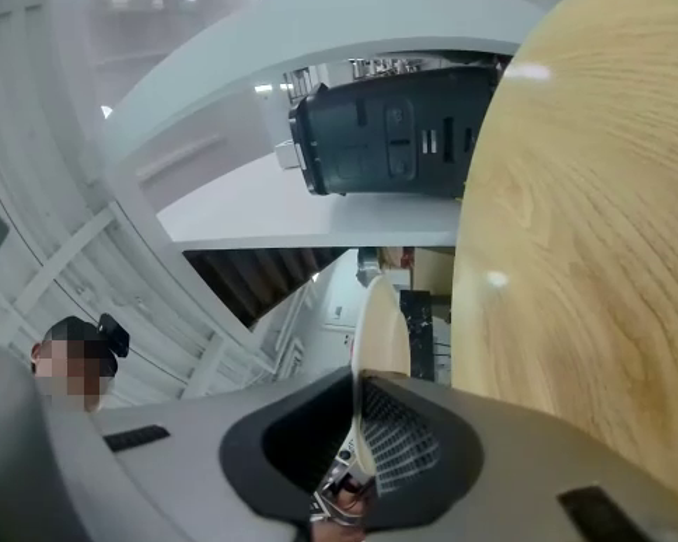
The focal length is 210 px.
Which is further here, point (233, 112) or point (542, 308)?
point (233, 112)

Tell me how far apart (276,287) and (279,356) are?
3.276ft

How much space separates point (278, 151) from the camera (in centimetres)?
206.1

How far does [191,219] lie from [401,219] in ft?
6.251

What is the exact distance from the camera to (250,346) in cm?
239.6

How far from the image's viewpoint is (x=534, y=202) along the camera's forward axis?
139 millimetres

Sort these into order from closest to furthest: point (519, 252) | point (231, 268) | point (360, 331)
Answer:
1. point (360, 331)
2. point (519, 252)
3. point (231, 268)

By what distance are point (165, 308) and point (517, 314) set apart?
7.584 ft

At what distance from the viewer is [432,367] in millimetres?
718

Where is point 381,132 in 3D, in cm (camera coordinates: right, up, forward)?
(17.3, 58.7, 78.3)

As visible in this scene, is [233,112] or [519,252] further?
[233,112]

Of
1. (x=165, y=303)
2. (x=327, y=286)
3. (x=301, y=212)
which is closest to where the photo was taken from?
(x=301, y=212)

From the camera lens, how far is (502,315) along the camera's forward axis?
0.676ft

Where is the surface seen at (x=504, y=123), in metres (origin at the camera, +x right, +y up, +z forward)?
(0.185, 0.167, 0.167)

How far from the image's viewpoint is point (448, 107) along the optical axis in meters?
0.638

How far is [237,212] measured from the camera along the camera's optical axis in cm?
160.7

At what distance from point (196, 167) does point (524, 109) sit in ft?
19.721

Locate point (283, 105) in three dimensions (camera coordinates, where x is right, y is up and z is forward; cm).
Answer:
(-157.9, 445.8, 479.9)

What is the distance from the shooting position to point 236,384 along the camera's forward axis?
7.854 ft

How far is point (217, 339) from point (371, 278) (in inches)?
71.83

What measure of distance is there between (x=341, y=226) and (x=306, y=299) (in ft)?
9.196

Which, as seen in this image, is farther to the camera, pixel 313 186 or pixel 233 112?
pixel 233 112

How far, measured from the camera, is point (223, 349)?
2.079 m
